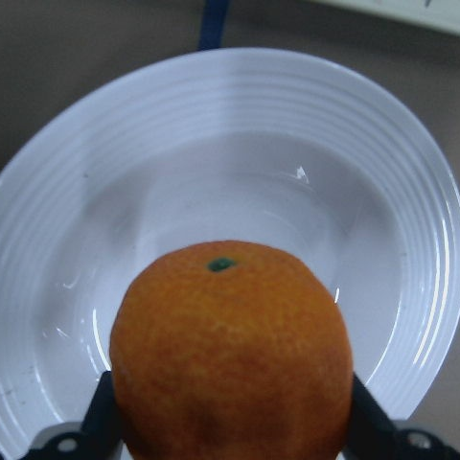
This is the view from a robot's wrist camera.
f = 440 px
The TCP must translate sideways to align with the plate at x=274, y=148, by 0.8 inches right.
The gripper-frame vertical offset from the gripper line to the plate at x=274, y=148 comes out to 3.5 inches up.
From the lens, the plate at x=274, y=148 is about 6.7 inches away.
